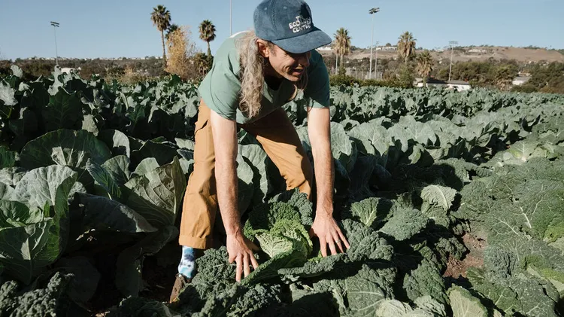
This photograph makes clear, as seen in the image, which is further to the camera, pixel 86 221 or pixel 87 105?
pixel 87 105

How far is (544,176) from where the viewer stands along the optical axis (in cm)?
427

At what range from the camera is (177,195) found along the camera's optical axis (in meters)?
2.75

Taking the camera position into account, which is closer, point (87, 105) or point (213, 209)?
point (213, 209)

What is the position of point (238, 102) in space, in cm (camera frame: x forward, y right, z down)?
(219, -25, -32)

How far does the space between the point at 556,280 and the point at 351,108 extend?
22.6ft

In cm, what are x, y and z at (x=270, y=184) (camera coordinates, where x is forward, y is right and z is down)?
(326, -10, 22)

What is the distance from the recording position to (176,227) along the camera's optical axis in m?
2.72

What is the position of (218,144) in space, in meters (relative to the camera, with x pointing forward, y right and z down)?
(2.14, -0.36, -0.08)

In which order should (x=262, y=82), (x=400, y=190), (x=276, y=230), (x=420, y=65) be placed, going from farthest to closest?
(x=420, y=65) → (x=400, y=190) → (x=276, y=230) → (x=262, y=82)

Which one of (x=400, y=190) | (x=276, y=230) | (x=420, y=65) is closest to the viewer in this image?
(x=276, y=230)

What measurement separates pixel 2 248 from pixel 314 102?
6.33 ft

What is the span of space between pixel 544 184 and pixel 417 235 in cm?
135

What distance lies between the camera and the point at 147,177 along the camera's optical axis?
2.63 meters

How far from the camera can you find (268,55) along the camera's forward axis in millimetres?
2092

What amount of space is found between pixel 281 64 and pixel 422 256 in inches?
72.3

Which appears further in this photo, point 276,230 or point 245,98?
point 276,230

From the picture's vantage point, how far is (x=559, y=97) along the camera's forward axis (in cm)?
2662

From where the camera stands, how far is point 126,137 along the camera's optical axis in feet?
12.0

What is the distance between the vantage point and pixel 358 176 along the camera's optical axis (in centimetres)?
393

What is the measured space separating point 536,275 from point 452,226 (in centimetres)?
113

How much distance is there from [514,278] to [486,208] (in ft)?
5.02

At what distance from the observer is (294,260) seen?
2.22m
